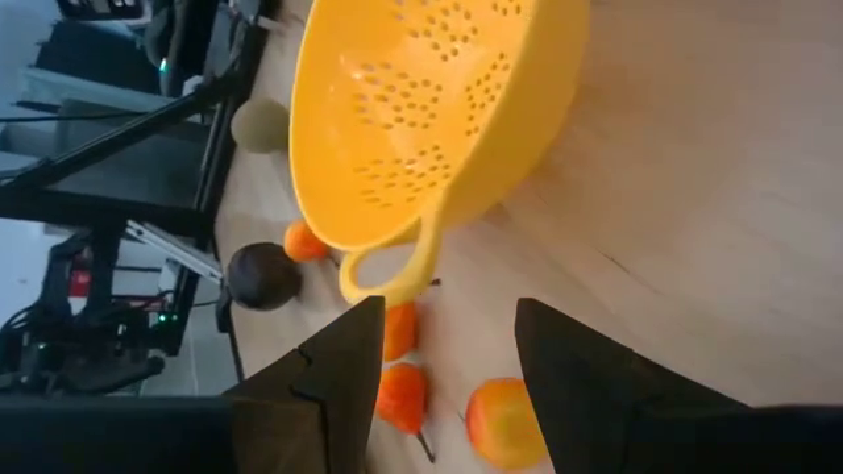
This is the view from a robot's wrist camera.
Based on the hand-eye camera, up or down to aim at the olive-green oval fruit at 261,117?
up
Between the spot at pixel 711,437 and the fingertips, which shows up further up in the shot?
the fingertips
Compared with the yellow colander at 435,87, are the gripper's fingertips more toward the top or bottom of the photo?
bottom
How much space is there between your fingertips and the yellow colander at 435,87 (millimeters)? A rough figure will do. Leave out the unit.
146
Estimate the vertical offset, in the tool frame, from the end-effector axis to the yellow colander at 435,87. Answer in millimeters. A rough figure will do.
up: 53
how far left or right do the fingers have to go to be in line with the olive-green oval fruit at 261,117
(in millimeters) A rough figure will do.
left: 156
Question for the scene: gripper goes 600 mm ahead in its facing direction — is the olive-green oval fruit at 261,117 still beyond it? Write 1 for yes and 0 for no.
0
